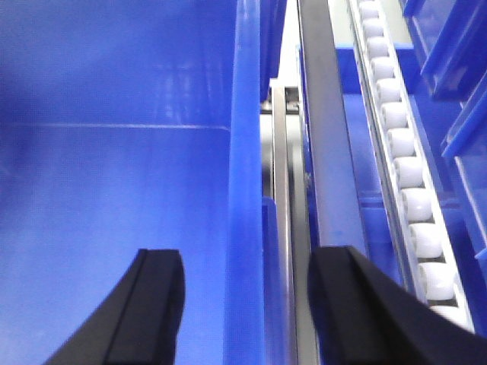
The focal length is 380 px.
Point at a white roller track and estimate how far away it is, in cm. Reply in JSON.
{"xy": [403, 168], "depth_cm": 35.8}
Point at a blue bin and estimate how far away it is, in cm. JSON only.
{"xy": [115, 191], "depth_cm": 34.4}
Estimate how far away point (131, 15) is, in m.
0.278
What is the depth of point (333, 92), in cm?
40.8
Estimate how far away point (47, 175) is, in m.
0.357
